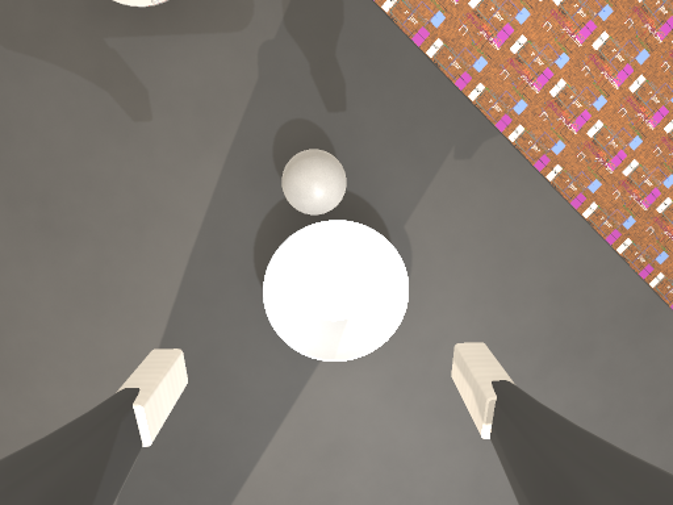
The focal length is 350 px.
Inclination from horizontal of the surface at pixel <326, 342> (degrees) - 54°
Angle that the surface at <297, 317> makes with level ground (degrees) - 53°
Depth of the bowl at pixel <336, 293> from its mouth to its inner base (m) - 0.027 m
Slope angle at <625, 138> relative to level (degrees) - 0°
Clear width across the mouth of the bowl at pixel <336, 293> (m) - 0.099 m
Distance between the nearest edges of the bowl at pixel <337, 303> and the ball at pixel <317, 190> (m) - 0.006 m
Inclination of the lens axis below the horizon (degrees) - 80°
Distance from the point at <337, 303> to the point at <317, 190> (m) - 0.095 m
